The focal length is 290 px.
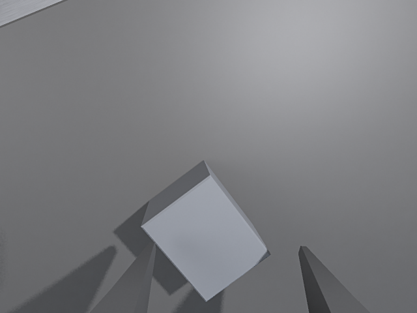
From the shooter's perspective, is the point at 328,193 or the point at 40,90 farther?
the point at 328,193

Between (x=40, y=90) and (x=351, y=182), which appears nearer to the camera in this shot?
(x=40, y=90)

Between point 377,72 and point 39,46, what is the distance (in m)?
0.22

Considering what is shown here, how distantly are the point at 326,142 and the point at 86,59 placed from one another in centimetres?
17.0

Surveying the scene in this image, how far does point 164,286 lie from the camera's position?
0.702 ft

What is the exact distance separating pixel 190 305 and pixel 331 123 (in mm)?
169

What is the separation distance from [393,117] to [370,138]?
21 mm

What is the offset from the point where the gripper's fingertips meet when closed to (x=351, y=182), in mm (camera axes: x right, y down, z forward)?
(95, -27, 67)

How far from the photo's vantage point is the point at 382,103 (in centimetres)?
20.6

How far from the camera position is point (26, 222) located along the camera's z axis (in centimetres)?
19.7

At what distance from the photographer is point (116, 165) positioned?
196 mm

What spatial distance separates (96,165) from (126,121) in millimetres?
36

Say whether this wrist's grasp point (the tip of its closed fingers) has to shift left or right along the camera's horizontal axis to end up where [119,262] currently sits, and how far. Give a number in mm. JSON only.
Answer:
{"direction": "left", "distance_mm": 73}

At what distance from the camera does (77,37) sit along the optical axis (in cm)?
18.0

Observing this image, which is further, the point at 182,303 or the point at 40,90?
the point at 182,303

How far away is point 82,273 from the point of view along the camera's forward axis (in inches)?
8.12

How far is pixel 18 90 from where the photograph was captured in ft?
0.60

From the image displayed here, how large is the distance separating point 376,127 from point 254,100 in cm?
9.1

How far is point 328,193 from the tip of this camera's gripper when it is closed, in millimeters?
105

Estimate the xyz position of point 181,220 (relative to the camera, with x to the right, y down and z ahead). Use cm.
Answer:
(-1.5, 3.5, 15.8)

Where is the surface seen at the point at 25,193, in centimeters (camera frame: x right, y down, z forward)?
(-12.2, 2.4, 19.3)

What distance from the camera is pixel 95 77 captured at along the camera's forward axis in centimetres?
18.5

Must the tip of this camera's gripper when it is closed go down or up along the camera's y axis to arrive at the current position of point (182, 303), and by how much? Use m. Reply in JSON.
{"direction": "down", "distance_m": 0.064}

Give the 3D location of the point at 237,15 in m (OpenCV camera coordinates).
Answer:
(0.019, -0.090, 0.187)

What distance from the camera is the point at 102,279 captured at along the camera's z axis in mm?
209
